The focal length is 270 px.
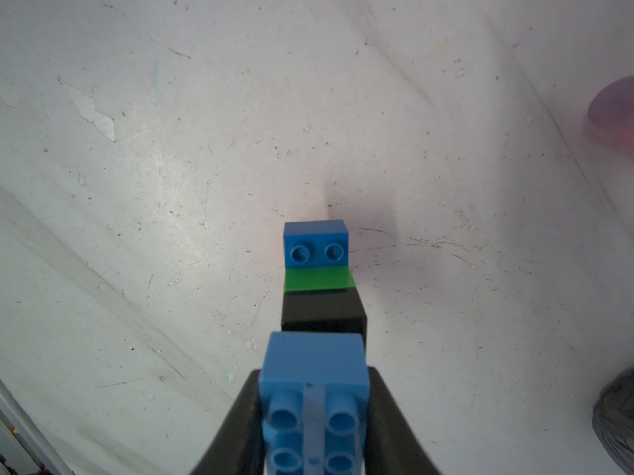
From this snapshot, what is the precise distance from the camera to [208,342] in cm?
21.4

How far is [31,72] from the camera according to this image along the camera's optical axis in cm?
14.8

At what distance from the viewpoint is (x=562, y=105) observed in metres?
0.170

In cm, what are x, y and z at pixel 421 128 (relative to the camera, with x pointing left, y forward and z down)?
(-6.6, 17.0, -6.5)

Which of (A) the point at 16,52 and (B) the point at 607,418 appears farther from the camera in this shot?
(B) the point at 607,418

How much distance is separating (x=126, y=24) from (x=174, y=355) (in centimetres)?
21.3

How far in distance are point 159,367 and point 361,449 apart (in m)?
0.207

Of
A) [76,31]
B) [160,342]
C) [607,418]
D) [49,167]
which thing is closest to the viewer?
[76,31]

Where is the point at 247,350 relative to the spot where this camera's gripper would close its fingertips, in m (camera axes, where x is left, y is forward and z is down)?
(0.055, 0.123, 0.037)

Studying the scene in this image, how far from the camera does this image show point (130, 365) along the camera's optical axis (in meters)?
0.218

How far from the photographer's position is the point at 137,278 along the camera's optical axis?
193 mm

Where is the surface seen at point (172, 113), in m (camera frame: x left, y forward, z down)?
(0.088, 0.159, -0.070)

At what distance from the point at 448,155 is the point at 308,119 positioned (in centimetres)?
9.4

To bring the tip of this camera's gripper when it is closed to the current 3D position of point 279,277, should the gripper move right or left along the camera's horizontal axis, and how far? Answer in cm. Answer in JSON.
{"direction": "left", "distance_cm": 2.7}

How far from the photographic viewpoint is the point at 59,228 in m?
0.178

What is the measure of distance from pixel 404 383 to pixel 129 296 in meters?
0.235

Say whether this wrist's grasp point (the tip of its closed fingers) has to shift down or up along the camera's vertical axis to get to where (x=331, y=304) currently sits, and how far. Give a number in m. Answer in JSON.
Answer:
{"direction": "up", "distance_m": 0.024}

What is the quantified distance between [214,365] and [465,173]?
23.5cm

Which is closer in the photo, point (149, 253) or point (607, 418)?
point (149, 253)

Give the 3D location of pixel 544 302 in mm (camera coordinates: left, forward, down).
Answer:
(-181, 218, 48)

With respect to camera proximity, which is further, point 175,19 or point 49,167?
point 49,167

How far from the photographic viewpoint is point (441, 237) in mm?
195

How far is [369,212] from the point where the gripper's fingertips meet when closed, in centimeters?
11.7

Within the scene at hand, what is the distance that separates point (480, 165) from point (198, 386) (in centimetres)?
27.1

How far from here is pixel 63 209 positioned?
17.4 centimetres

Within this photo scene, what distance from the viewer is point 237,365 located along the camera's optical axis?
224mm

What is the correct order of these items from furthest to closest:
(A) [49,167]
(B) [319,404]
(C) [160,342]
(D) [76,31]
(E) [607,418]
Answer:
1. (E) [607,418]
2. (C) [160,342]
3. (A) [49,167]
4. (D) [76,31]
5. (B) [319,404]
